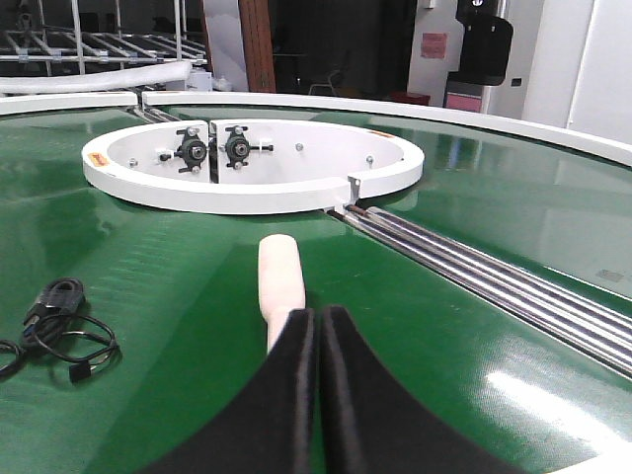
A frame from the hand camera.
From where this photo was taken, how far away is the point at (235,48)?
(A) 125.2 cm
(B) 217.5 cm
(B)
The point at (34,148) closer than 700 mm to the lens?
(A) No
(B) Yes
(A)
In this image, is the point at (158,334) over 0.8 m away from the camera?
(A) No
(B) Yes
(A)
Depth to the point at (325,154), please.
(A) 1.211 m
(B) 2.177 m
(A)
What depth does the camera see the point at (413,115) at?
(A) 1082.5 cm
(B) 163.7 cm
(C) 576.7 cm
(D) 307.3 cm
(B)
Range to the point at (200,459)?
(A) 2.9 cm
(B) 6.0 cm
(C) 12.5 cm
(B)
